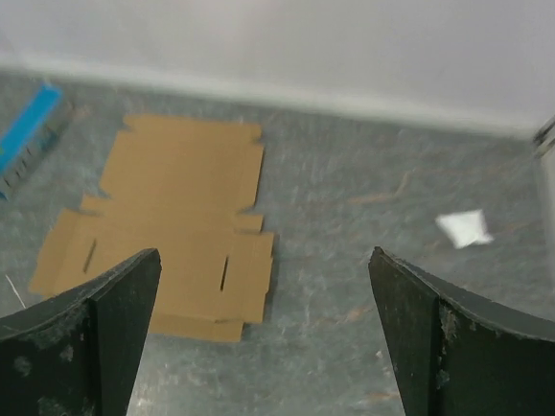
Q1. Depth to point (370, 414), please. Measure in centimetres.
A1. About 44.2 centimetres.

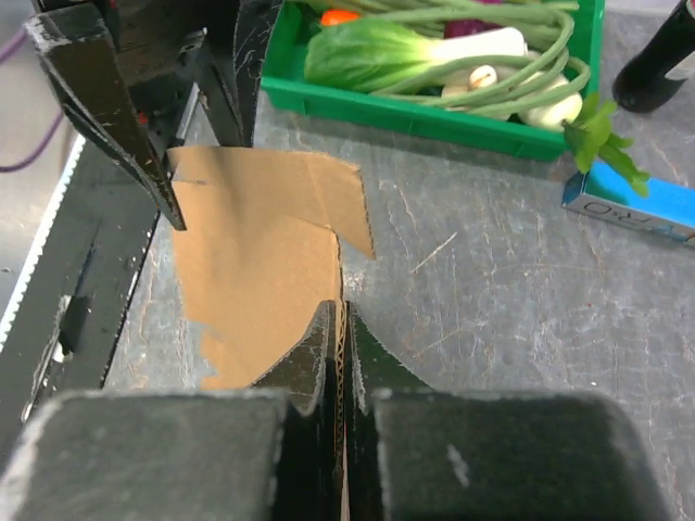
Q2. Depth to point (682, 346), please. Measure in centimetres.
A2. About 42.9 centimetres.

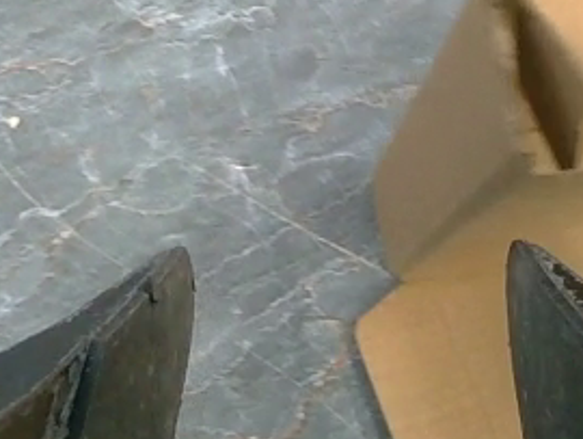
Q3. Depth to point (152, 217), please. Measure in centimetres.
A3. About 26.2 centimetres.

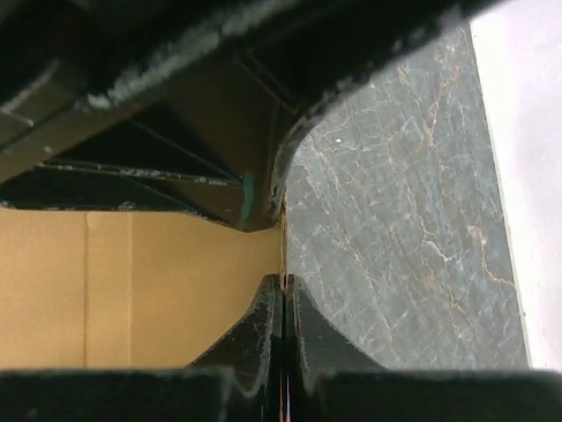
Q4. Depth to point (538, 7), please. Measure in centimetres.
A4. About 45.6 centimetres.

